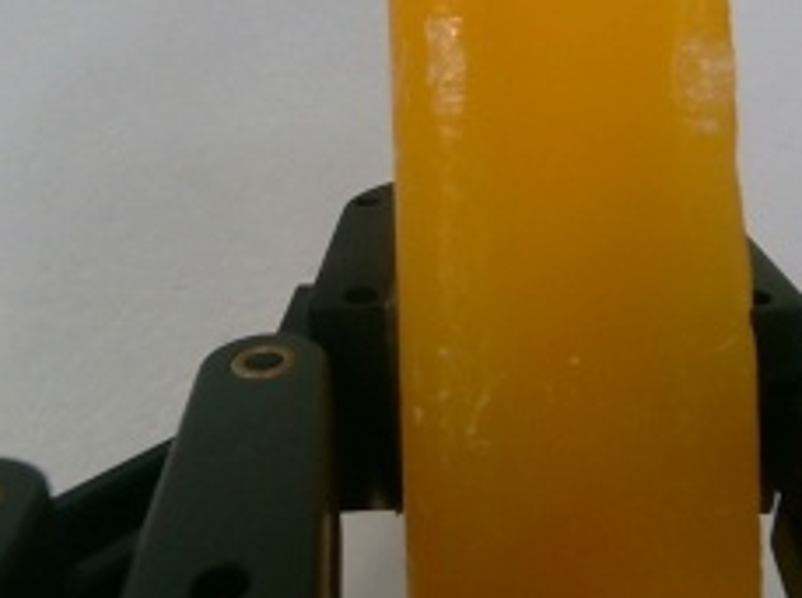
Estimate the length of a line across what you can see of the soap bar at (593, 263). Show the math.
Real size ≈ 3.4 cm
Opposite edges: (400, 270), (743, 258)
Apparent size = sqrt((743 - 400)^2 + (270 - 258)^2) = 343 px
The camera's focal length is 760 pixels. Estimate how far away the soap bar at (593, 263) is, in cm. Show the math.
Depth = focal length * real size / apparent size = 760 * 3.4 / 343 = 7.5 cm
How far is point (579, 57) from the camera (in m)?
0.075
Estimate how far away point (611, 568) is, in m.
0.072
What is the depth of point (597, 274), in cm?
7.4
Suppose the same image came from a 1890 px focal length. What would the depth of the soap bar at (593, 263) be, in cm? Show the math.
Depth = focal length * real size / apparent size = 1890 * 3.4 / 343 = 18.7 cm
